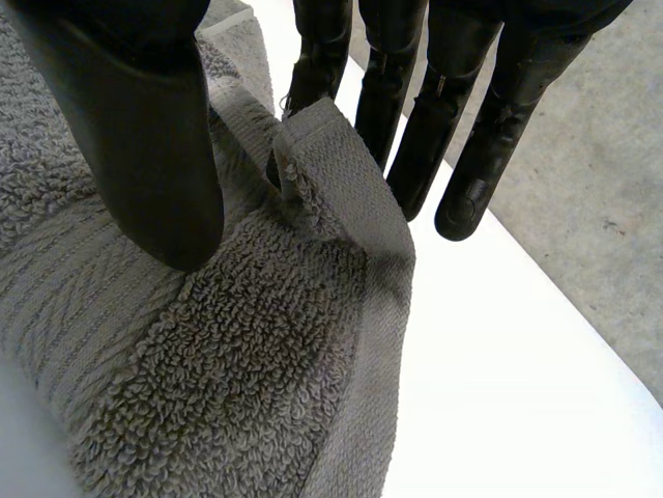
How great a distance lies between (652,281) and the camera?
542 millimetres

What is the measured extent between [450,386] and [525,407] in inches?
4.15

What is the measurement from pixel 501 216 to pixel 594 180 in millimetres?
128

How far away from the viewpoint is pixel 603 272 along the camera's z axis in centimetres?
56.8

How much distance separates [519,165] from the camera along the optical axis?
596 mm

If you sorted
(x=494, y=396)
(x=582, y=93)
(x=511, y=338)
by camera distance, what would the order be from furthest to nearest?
(x=582, y=93), (x=511, y=338), (x=494, y=396)

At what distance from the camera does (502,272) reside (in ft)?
1.719

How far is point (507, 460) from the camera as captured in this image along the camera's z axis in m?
0.356

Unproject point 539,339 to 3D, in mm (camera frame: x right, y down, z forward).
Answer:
(253, 113, 486)

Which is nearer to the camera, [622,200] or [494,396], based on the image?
[494,396]

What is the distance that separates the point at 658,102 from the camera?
0.504 meters

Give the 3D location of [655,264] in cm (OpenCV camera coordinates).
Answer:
(43.5, 2.4, 53.7)

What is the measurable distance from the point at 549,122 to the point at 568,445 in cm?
41.1

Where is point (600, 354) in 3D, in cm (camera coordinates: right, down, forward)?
(37.2, 14.8, 55.2)

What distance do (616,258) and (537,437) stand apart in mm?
309

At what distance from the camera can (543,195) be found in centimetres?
58.8

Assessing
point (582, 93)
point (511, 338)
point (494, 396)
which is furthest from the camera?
point (582, 93)

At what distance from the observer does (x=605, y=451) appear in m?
0.431

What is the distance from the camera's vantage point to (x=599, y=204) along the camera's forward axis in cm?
55.6

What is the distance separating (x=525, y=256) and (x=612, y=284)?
11.9cm

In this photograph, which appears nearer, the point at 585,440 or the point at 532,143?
the point at 585,440

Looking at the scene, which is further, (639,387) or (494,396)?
(639,387)

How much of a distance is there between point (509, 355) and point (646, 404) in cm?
27.6
